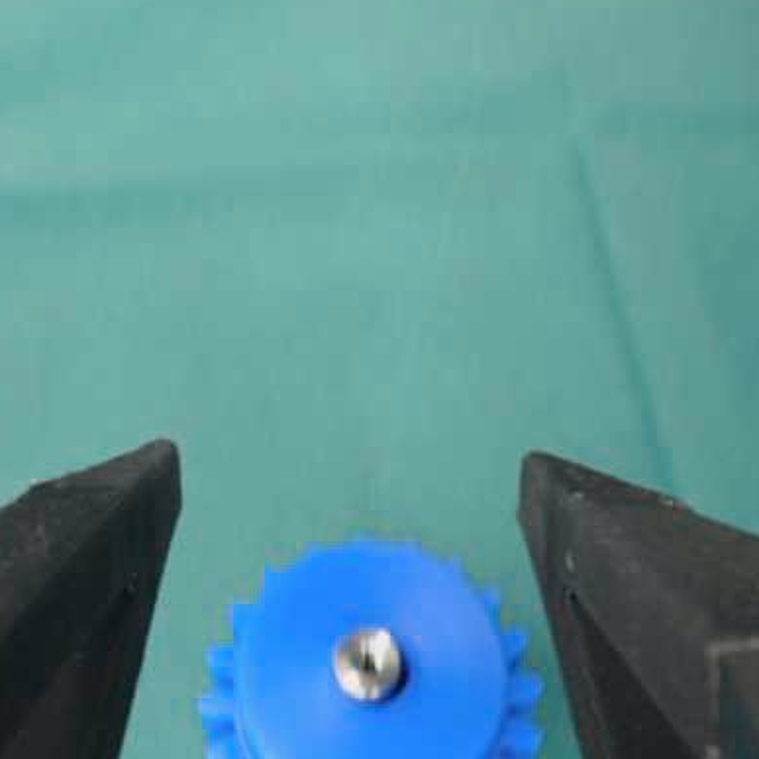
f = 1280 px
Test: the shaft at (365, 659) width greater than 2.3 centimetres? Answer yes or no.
no
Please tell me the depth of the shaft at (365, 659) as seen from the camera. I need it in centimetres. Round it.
22
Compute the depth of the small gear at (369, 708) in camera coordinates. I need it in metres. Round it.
0.22
